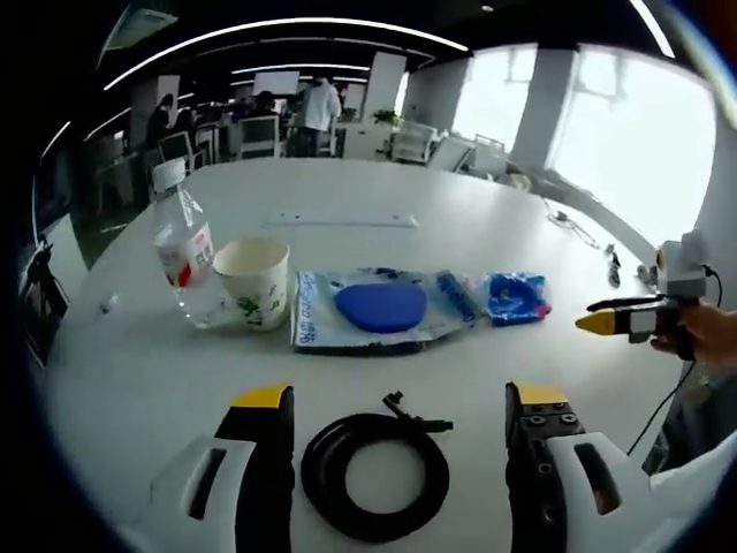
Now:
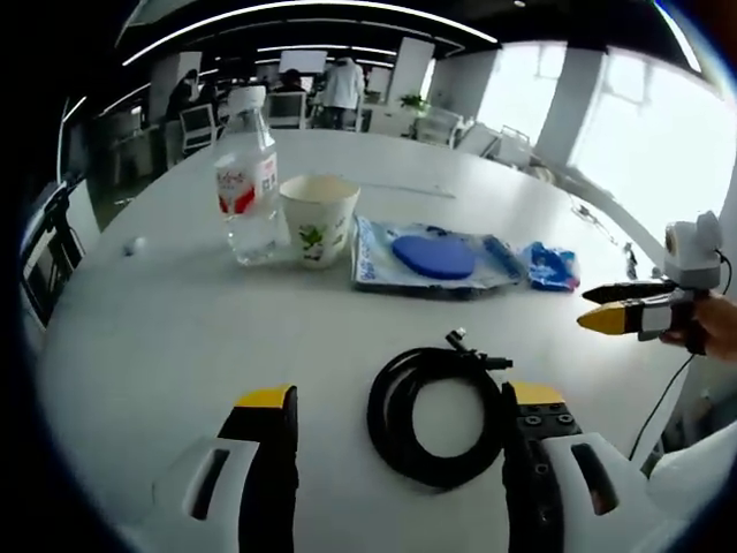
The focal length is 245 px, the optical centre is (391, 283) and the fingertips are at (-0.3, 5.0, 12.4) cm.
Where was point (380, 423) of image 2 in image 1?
[316, 485]
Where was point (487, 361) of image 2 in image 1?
[424, 423]
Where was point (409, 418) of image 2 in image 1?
[342, 481]
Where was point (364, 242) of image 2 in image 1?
[305, 300]
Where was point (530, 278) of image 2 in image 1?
[490, 315]
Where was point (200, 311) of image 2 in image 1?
[166, 374]
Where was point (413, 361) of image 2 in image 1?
[347, 427]
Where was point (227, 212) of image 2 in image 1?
[174, 285]
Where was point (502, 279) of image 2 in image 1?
[455, 324]
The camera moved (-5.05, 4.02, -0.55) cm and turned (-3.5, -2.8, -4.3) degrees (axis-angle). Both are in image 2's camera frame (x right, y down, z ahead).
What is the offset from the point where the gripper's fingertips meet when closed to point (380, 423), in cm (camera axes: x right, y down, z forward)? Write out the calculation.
In image 1: (316, 485)
Lens distortion: too large to triangulate
Depth by eye ~ 14.1 cm
Right of the camera ~ -0.8 cm
Down from the camera ~ 9.1 cm
Offset = (right, down, depth) - fingertips = (-0.8, 9.1, 14.1) - (-0.3, 5.0, 12.4) = (-0.5, 4.1, 1.7) cm
Would the fingertips close on that exact spot? no
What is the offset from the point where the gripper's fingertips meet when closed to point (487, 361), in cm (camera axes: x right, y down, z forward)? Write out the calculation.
In image 1: (424, 423)
Lens distortion: too large to triangulate
Depth by eye ~ 18.2 cm
Right of the camera ~ 7.8 cm
Down from the camera ~ 6.3 cm
Offset = (right, down, depth) - fingertips = (7.8, 6.3, 18.2) - (-0.3, 5.0, 12.4) = (8.1, 1.3, 5.8) cm
Would the fingertips close on that exact spot? no
